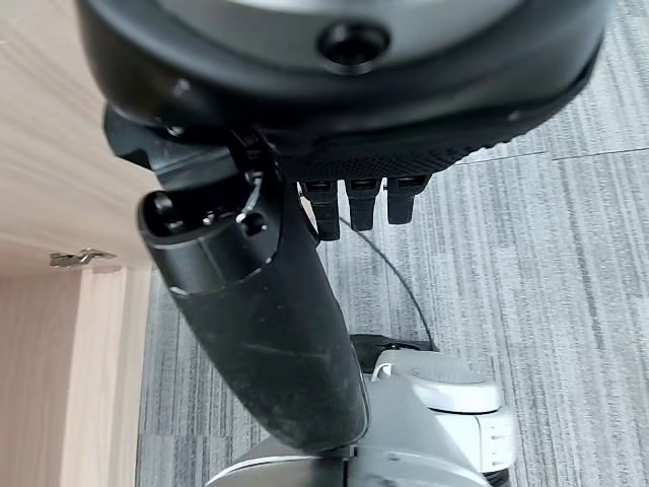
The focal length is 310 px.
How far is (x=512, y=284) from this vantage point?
20.85 inches

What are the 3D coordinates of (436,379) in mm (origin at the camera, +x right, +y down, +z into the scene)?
(100, 112, 268)

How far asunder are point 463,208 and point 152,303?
2.197ft

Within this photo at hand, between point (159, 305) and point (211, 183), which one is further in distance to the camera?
point (159, 305)

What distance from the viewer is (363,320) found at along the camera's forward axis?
0.572 m

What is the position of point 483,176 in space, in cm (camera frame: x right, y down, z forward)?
(30.1, -14.5, 57.5)

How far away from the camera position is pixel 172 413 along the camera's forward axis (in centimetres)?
60.5

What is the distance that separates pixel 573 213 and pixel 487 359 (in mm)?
295

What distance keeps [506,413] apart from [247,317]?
0.270 meters

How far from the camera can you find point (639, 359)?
0.477 m

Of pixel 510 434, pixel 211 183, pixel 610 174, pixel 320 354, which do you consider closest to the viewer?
pixel 211 183

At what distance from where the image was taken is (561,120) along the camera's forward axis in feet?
1.838

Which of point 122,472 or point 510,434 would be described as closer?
point 510,434

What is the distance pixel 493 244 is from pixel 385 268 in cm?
19.4

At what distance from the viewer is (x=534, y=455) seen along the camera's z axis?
0.480 m

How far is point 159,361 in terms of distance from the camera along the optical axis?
635 mm

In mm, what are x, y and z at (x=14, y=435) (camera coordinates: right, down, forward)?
(-593, 352, 572)

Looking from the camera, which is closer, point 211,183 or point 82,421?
point 211,183

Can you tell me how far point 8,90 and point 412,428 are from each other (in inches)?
12.72

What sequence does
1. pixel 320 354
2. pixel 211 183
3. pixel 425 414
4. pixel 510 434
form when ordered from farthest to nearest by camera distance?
pixel 510 434 > pixel 425 414 > pixel 320 354 > pixel 211 183

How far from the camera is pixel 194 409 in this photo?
59.7 cm

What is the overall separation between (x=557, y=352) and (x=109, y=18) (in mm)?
647

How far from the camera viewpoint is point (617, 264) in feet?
1.665
